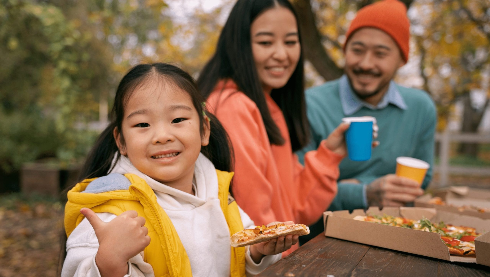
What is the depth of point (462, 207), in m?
0.876
